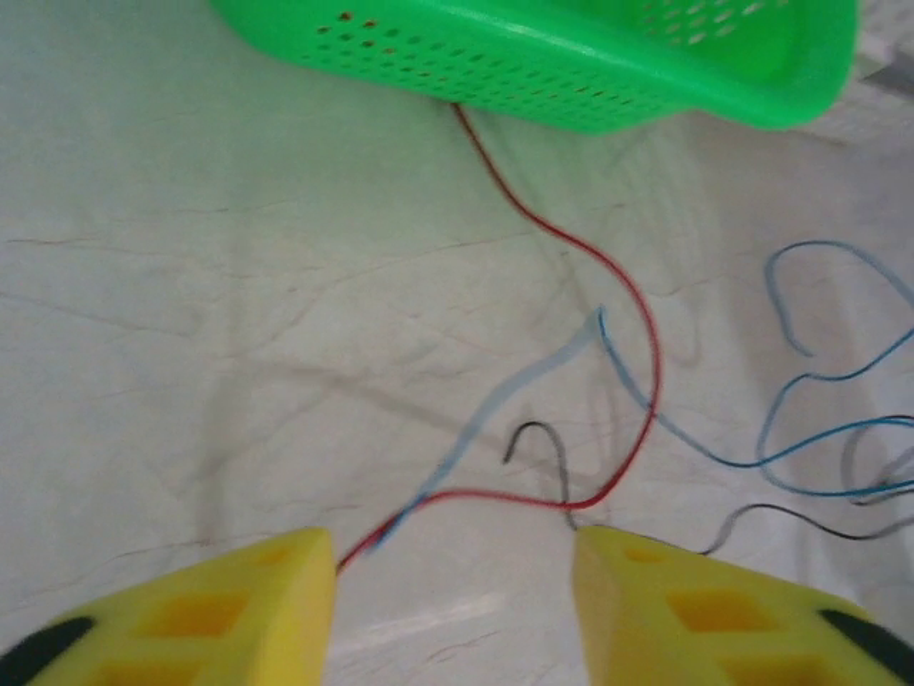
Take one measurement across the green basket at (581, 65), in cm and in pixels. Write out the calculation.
Physical size ≈ 20.0 cm
Opposite edges: (310, 66), (849, 66)
Apparent size = 849 - 310 = 539 px
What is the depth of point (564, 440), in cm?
25.1
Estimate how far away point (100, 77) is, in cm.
17.9
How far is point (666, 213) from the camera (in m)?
0.298
